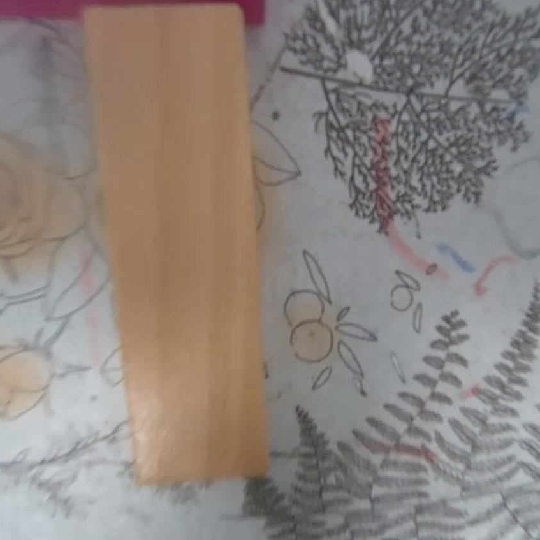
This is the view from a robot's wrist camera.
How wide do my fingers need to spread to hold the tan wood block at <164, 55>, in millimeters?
Something like 30 mm.

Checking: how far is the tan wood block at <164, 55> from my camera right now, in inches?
Roughly 3.2 in from the viewpoint.

